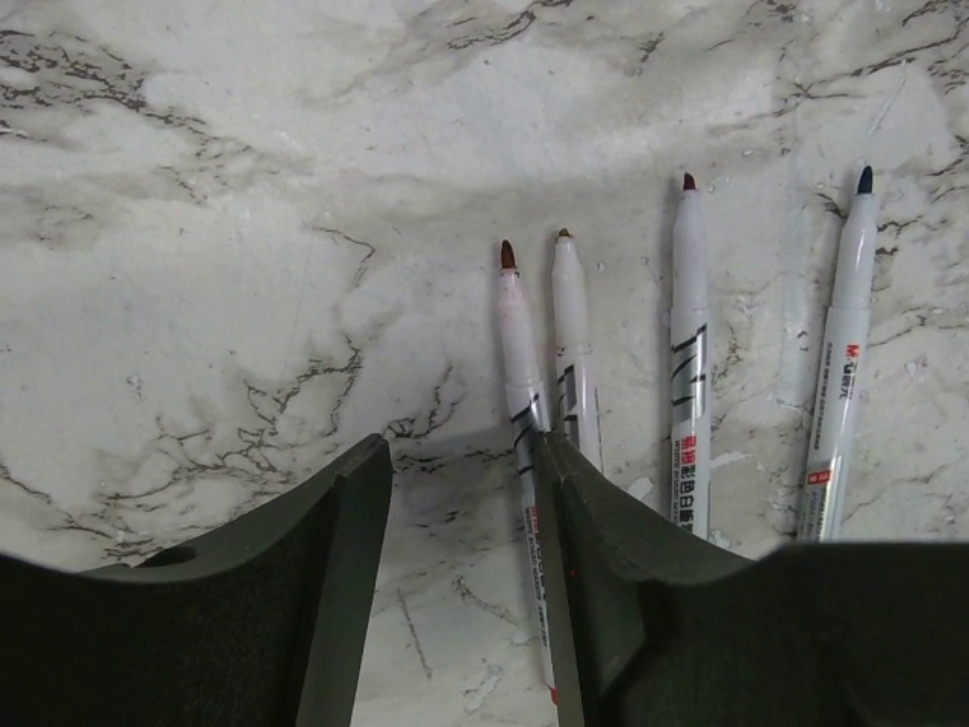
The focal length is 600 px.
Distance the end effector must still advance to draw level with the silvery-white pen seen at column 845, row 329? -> 2.6 centimeters
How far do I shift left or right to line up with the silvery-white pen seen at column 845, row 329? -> 10.2 centimeters right
